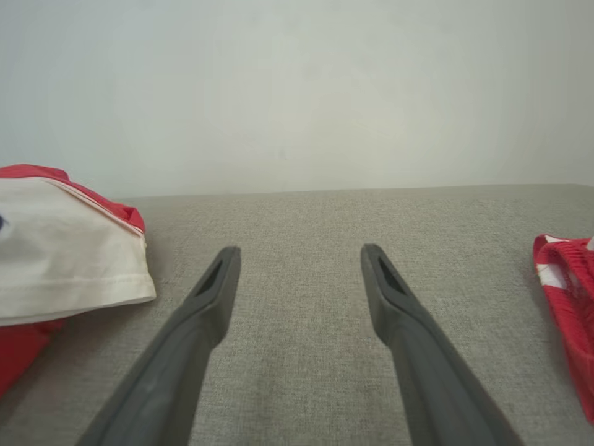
(1) Where in the image do you see any garment, and how far from the camera (in centimeters)?
Solution: (38, 260), 15.2 centimetres
(2) Give the depth of the surface at (13, 339) relative to the camera.
Solution: ~16.2 centimetres
